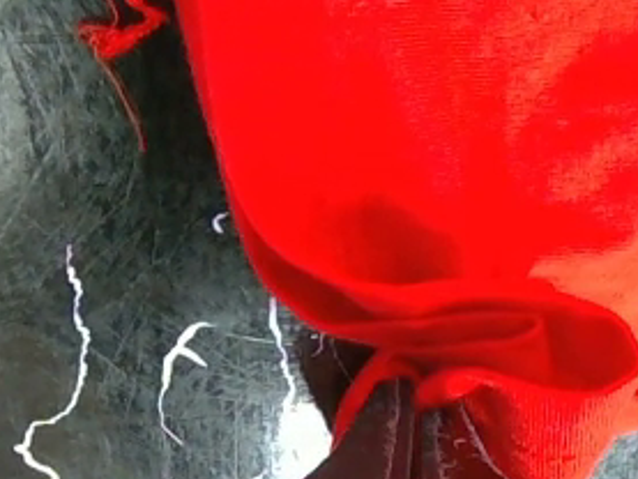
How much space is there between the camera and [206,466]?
17.3 cm

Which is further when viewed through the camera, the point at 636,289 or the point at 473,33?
the point at 636,289

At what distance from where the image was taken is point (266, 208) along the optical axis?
132mm

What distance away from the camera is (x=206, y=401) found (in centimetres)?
16.5

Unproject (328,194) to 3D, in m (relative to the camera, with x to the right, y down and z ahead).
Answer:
(0.002, -0.007, 0.139)

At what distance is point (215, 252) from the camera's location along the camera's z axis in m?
0.149

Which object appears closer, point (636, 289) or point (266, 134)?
point (266, 134)

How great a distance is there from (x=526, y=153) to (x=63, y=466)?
0.099 meters

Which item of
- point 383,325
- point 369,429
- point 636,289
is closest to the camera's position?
point 369,429

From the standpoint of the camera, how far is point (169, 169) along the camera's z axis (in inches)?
5.51

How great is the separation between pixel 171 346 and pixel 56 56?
0.173ft

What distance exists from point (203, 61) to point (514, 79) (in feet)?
0.159

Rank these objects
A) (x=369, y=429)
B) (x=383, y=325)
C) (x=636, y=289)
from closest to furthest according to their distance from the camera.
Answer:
(x=369, y=429), (x=383, y=325), (x=636, y=289)

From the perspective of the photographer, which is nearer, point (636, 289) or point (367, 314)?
point (367, 314)

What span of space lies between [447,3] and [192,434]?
0.089 m

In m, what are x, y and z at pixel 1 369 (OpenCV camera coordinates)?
(-0.051, 0.021, 0.152)

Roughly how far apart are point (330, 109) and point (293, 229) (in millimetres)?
19

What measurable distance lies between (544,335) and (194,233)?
0.060 meters

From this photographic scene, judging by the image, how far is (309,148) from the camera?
136 millimetres

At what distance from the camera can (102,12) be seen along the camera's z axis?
0.126 m

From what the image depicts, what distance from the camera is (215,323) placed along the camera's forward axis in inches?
6.15

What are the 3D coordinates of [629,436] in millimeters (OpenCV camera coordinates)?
(71, 45, 196)

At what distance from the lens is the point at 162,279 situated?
0.491 feet
